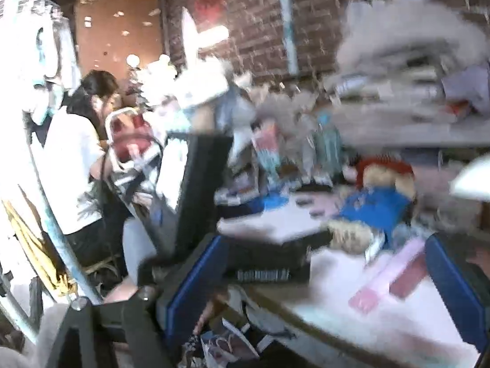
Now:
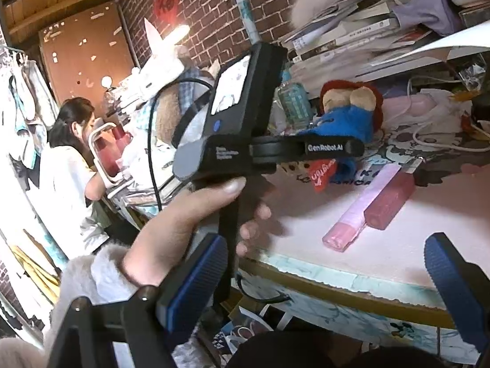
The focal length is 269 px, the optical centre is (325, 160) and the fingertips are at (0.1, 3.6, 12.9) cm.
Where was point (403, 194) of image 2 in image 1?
[424, 272]
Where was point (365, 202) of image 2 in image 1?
[390, 273]
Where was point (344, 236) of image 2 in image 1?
[369, 302]
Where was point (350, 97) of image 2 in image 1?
[395, 181]
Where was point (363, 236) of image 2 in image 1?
[385, 304]
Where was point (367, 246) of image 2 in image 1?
[387, 314]
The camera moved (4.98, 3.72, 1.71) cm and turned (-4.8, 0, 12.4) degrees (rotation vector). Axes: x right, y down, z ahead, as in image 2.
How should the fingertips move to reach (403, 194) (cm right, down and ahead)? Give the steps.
Same point in image 1: (424, 272)
Lens distortion: too large to triangulate
Depth by eye ~ 22.8 cm
Right of the camera ~ 6.8 cm
Down from the camera ~ 3.0 cm
Offset = (right, down, depth) - fingertips = (6.8, 3.0, 22.8) - (0.1, 3.6, 12.9) = (6.7, -0.6, 9.9) cm
Would closing now pinch that exact spot? no
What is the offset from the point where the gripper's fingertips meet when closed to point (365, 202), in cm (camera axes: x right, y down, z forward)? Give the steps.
Same point in image 1: (390, 273)
Lens distortion: too large to triangulate
Depth by eye ~ 23.5 cm
Right of the camera = (x - centre x) * depth / focal length = (365 - 325) * 23.5 / 269 = 3.5 cm
Down from the camera = (y - centre y) * depth / focal length = (202 - 160) * 23.5 / 269 = 3.7 cm
Offset = (right, down, depth) - fingertips = (3.5, 3.7, 23.5) - (0.1, 3.6, 12.9) = (3.4, 0.1, 10.6) cm
Would closing now pinch that exact spot? no
